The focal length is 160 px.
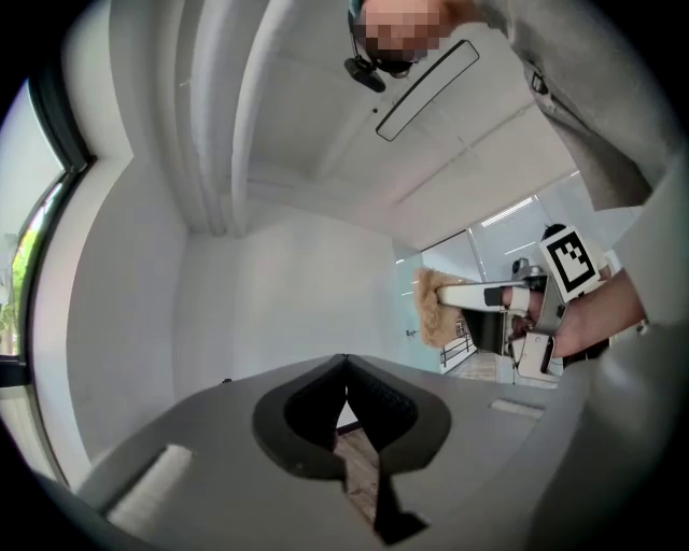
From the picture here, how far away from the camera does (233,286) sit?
1253mm

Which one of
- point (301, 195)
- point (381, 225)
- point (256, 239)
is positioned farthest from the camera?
point (381, 225)

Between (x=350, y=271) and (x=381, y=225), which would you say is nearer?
(x=350, y=271)

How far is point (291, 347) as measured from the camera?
1.34 m

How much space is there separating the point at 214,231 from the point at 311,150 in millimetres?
1454

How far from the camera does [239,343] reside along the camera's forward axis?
115.2 cm

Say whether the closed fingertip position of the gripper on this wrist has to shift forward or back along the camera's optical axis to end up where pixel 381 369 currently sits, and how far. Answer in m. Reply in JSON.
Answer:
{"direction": "back", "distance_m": 0.027}

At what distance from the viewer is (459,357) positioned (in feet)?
8.85

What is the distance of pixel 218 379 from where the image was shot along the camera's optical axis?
97.6 centimetres

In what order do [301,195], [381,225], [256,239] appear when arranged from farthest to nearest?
1. [381,225]
2. [301,195]
3. [256,239]

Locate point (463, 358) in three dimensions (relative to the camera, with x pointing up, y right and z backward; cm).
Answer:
(-172.5, 243.6, -263.0)

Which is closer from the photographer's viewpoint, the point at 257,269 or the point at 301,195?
the point at 257,269

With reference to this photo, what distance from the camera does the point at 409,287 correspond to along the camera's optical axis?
7.619 feet

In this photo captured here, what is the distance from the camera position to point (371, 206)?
2268 millimetres

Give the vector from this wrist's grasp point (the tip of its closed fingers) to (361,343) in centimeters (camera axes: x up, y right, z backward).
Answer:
(-70.9, 18.4, -157.2)

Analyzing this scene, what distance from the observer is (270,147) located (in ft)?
5.17

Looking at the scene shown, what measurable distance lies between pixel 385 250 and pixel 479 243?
1.63 m

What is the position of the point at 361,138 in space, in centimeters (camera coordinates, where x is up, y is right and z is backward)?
(156.1, 20.2, -152.8)

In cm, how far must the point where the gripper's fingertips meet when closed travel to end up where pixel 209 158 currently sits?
113.6

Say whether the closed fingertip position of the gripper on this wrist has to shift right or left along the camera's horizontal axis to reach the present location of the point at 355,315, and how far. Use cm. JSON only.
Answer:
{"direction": "right", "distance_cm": 12.7}

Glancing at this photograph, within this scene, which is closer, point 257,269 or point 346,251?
point 257,269

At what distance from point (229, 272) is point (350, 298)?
123.5cm

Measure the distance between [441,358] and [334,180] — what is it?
3.40 meters

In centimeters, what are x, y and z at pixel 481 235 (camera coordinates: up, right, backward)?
(64.6, 227.2, -215.2)

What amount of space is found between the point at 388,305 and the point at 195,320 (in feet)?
6.71

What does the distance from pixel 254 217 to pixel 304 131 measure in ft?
3.71

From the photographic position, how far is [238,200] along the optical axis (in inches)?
39.02
